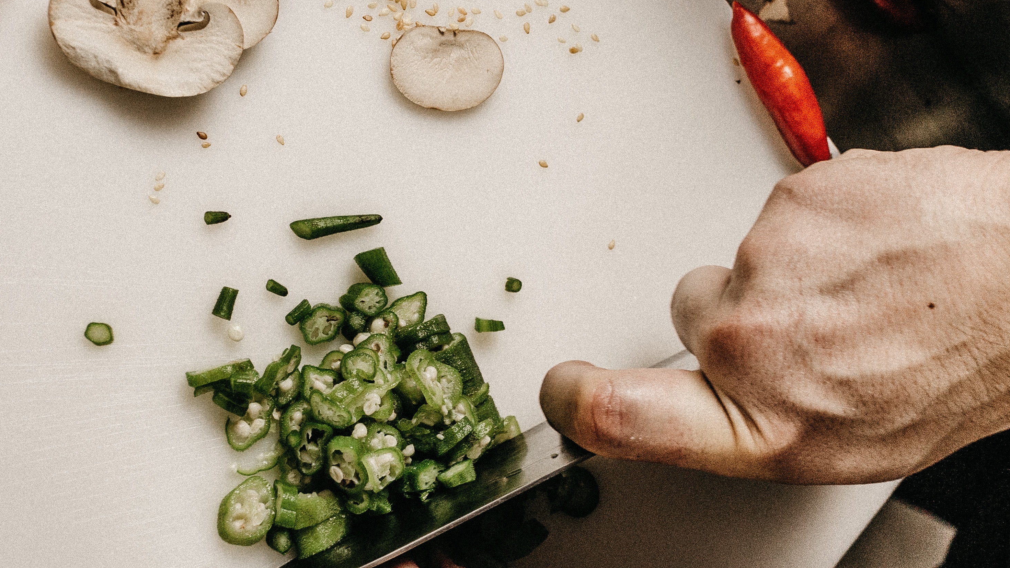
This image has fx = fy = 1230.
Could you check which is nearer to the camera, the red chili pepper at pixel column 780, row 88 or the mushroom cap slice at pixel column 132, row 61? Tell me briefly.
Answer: The mushroom cap slice.
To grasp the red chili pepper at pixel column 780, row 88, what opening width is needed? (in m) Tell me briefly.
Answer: About 0.018 m.
